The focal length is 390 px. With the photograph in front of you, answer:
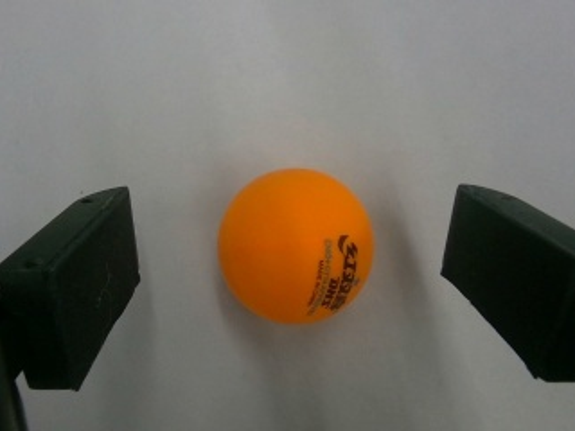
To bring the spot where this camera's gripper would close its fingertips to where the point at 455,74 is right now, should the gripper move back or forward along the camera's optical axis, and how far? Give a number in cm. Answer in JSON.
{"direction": "forward", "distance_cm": 1.9}

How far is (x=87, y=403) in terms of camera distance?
11.8cm

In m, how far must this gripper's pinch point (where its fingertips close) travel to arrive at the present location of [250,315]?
0.030

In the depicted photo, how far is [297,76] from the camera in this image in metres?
0.131

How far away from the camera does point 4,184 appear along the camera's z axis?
12.5 centimetres

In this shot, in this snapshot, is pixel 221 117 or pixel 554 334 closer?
pixel 554 334

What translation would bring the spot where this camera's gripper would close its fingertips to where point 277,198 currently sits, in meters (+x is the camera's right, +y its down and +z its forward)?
(-0.004, -0.010, -0.021)

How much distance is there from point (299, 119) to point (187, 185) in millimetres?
43

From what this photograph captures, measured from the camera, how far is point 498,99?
131 mm

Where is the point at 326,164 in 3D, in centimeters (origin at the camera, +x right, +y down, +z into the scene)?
(1.2, -1.7, 12.8)

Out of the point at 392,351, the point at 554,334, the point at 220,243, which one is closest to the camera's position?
the point at 554,334

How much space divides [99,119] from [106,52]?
24mm

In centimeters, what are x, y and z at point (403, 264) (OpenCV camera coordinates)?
(3.6, 1.5, 12.4)

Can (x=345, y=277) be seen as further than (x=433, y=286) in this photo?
No

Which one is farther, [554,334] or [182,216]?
[182,216]

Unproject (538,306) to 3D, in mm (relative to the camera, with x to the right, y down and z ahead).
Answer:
(46, 17, 75)

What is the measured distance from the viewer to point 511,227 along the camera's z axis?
80 millimetres

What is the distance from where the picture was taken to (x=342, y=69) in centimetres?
13.2

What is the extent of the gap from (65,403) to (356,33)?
0.153 metres

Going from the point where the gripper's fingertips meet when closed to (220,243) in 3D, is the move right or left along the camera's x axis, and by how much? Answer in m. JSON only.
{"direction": "left", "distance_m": 0.019}

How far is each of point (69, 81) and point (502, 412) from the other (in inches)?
6.88

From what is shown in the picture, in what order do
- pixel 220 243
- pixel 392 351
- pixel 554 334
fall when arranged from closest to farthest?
1. pixel 554 334
2. pixel 220 243
3. pixel 392 351

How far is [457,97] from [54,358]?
13.3cm

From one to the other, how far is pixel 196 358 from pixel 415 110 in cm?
10.6

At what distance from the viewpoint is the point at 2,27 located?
132 millimetres

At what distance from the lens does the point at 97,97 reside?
0.129 meters

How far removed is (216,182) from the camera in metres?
0.127
